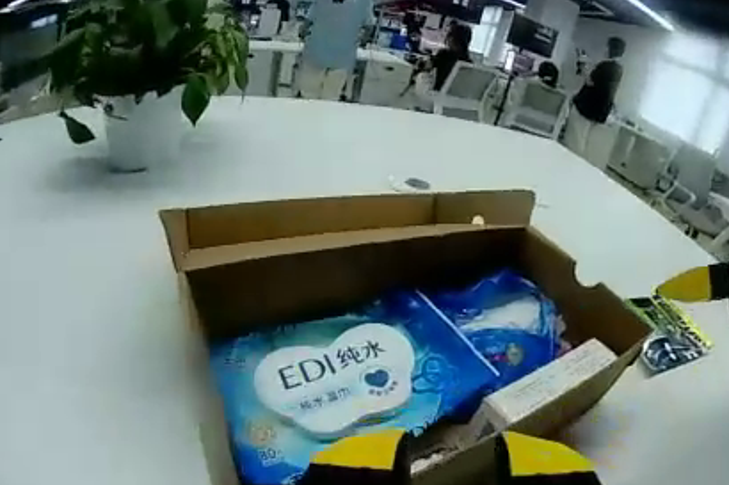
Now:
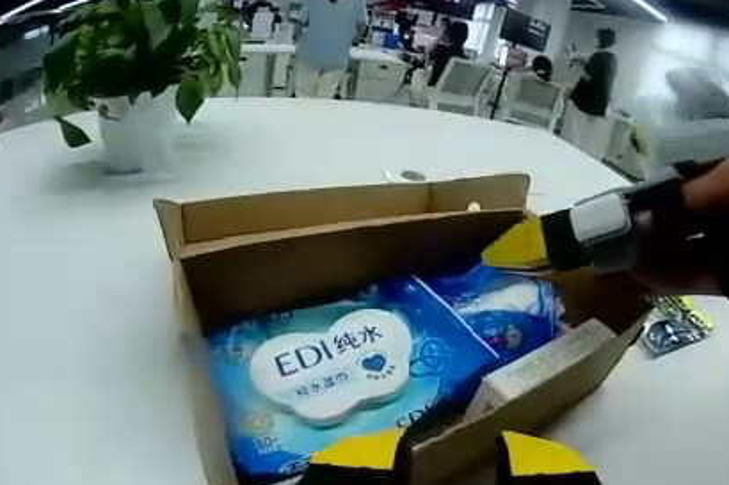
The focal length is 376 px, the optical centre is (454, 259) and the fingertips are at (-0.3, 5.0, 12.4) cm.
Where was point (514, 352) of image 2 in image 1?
[515, 371]
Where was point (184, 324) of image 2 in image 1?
[188, 333]
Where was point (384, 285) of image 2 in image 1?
[388, 299]
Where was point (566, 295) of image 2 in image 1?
[567, 313]
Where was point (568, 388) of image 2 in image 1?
[568, 407]
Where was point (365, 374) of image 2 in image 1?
[368, 389]
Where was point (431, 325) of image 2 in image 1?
[433, 342]
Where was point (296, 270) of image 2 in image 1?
[300, 283]
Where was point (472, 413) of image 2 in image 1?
[472, 431]
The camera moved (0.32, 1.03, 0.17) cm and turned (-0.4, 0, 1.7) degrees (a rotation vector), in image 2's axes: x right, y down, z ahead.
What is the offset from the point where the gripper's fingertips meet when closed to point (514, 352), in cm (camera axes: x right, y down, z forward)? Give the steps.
Match in image 1: (515, 371)
Lens distortion: too large to triangulate
Depth by eye ≈ 26.4 cm
Right of the camera ≈ 4.3 cm
Down from the camera ≈ 6.7 cm
Offset = (right, down, depth) - fingertips = (4.3, 6.7, 26.4) - (-0.3, 5.0, 12.4) = (4.6, 1.7, 14.0) cm
Between the fingers? no
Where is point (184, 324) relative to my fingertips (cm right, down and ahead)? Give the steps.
Match in image 1: (188, 333)
Lens distortion: too large to triangulate
Depth by eye ≈ 14.2 cm
Right of the camera ≈ -12.8 cm
Down from the camera ≈ 3.0 cm
Offset = (right, down, depth) - fingertips = (-12.8, 3.0, 14.2) - (-0.3, 5.0, 12.4) = (-12.5, -2.0, 1.8) cm
Between the fingers? no
